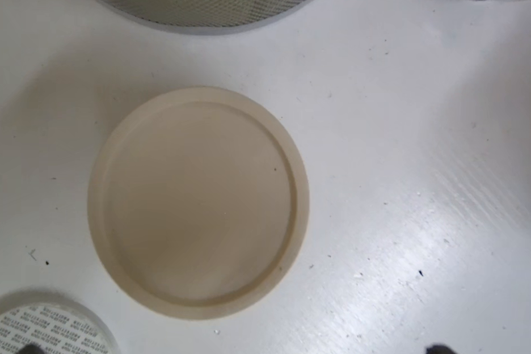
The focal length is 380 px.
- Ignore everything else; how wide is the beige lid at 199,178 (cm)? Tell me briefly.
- Around 7.7 centimeters across.
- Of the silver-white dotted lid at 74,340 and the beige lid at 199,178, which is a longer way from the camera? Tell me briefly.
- The silver-white dotted lid.
